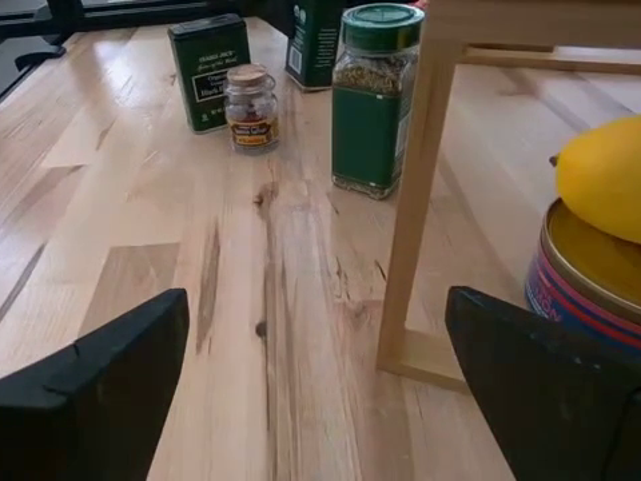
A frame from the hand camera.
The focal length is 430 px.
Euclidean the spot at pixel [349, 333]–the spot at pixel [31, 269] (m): 0.19
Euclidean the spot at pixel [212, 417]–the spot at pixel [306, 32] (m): 0.34
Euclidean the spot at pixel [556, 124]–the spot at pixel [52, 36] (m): 0.67
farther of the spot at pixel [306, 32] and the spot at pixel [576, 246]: spot at pixel [306, 32]
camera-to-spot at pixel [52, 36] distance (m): 0.61
